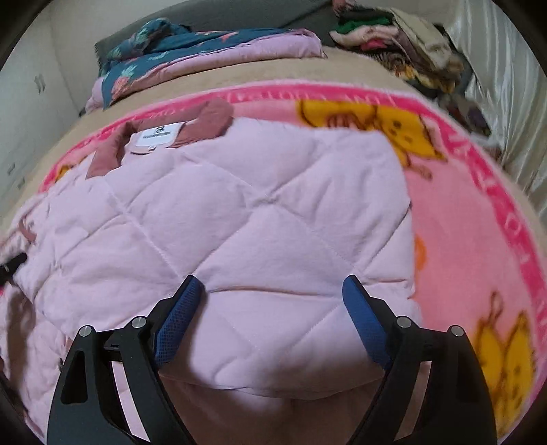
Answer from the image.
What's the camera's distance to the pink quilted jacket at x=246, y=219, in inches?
roughly 4.7 in
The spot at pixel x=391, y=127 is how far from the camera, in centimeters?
roughly 25.7 cm
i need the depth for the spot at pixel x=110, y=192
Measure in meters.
roughly 0.137 m
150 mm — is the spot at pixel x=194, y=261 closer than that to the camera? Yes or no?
yes
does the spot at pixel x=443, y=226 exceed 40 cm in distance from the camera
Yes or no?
no
